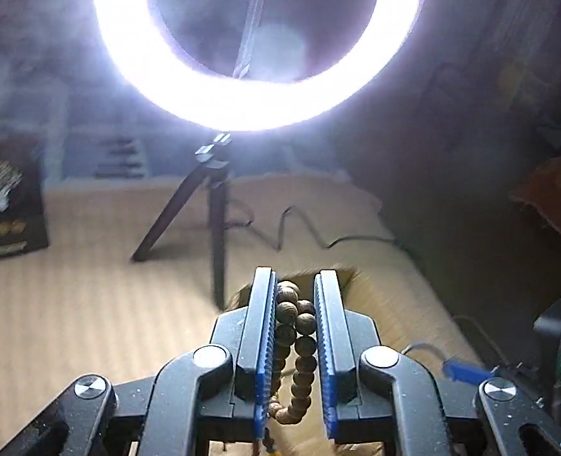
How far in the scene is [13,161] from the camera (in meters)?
0.333

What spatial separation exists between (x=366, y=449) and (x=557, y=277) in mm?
1407

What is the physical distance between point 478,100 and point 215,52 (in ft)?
6.283

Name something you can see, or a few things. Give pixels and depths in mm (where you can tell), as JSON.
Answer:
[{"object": "tripod", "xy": [218, 218], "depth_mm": 402}, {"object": "brown wooden bead necklace", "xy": [299, 353]}]

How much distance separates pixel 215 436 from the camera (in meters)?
0.071

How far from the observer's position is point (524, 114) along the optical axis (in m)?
1.932

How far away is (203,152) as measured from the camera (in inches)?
13.93

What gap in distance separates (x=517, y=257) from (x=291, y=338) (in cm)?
148.8

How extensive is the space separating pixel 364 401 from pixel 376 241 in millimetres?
564

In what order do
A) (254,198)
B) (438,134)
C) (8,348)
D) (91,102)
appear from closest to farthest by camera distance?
(8,348) < (254,198) < (91,102) < (438,134)

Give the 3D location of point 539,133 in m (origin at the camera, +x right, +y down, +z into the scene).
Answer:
(2.122, -0.716, 2.600)

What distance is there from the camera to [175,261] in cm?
47.4

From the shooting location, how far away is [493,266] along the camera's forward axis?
1.204 metres

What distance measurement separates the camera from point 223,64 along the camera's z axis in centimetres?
29.4

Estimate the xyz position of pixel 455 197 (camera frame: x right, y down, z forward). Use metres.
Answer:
(0.712, -0.113, 1.469)

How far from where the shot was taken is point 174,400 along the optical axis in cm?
6.8

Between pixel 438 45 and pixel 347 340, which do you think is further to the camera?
pixel 438 45

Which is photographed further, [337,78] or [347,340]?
[337,78]
